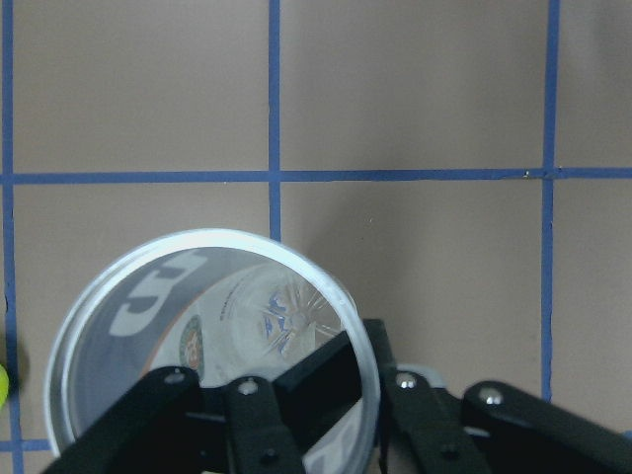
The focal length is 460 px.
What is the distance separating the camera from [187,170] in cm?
41.1

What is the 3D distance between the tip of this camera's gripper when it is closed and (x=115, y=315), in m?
0.086

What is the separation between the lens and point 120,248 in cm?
41.3

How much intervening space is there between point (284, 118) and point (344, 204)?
0.093m

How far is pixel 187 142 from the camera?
41.0cm

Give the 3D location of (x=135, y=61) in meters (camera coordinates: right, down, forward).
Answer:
(-0.167, -0.154, 0.408)

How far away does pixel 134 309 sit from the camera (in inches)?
6.68

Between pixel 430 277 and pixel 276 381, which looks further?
pixel 430 277

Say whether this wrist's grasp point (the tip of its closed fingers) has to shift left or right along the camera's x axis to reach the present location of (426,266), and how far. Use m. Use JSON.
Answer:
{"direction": "right", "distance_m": 0.079}

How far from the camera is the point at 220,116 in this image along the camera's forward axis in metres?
0.410

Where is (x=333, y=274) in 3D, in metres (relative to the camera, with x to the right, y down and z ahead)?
(0.008, 0.035, 0.413)

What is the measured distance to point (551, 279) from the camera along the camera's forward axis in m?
0.413

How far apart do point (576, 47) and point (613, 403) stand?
320 mm

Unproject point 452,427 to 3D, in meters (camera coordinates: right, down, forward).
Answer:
(0.026, 0.038, 0.092)

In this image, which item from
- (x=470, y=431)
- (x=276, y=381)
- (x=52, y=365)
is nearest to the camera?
(x=470, y=431)

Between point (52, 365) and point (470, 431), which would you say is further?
point (52, 365)

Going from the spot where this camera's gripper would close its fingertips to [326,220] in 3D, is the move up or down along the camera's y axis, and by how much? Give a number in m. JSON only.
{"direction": "up", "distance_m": 0.052}

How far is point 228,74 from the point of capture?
408 mm

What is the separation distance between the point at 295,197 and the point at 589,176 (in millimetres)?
262

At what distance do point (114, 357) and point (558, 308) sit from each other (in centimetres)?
37.7

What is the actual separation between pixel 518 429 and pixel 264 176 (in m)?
0.338

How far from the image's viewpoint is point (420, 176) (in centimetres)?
41.1

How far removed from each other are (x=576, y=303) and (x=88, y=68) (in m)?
0.482

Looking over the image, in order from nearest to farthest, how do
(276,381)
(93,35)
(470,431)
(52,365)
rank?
1. (470,431)
2. (276,381)
3. (52,365)
4. (93,35)

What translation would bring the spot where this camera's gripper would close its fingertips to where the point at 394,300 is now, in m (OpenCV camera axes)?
(0.051, 0.020, 0.254)

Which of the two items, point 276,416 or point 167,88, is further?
point 167,88

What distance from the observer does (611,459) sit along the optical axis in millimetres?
86
